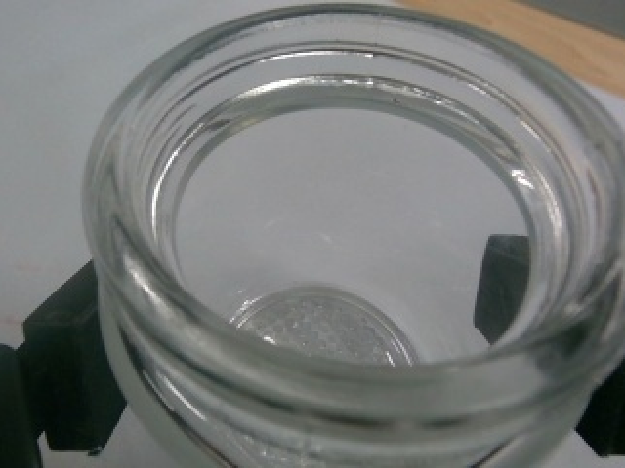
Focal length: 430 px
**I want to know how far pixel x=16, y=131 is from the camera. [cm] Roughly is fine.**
21 cm

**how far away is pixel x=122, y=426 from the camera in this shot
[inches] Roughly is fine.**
4 in

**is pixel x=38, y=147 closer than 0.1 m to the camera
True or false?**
False

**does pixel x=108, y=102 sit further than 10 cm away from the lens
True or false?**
True

